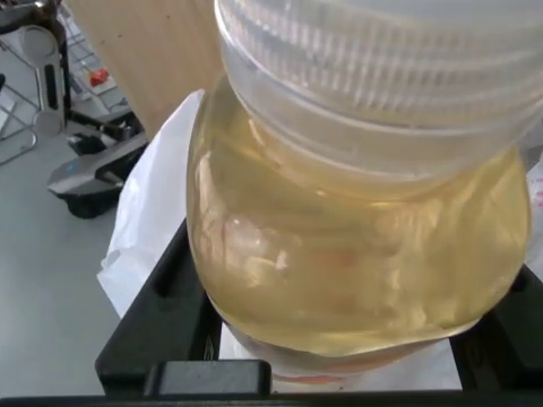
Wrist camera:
The surface at (63, 241) is further than the surface at (63, 369) by how much? No need to be exact. Don't use digits.
Answer:
Forty-six centimetres
Which object lies further away from the lens, the surface at (148, 174) or the surface at (148, 326)?
Answer:
The surface at (148, 174)
Give the depth of the surface at (96, 227) relative to the camera. No need to be exact. Don't use digits.
Answer:
One hundred sixty-five centimetres
What's the z-distance of the surface at (39, 165) from the camera? No need to be exact. Don't use digits.
Answer:
Two hundred twenty-seven centimetres
From this vantage point, how far off is the surface at (19, 23)? No need to be exact. Don't use digits.
Answer:
One hundred eighteen centimetres
Give the 3D distance separating the surface at (96, 227) and the surface at (63, 369). No need to be exact. Don't use digits.
Answer:
Sixty-four centimetres
Based on this photo, what's the distance between the surface at (63, 241) and the surface at (148, 174)? No need to be exact. Don't use digits.
Answer:
One hundred sixty-six centimetres
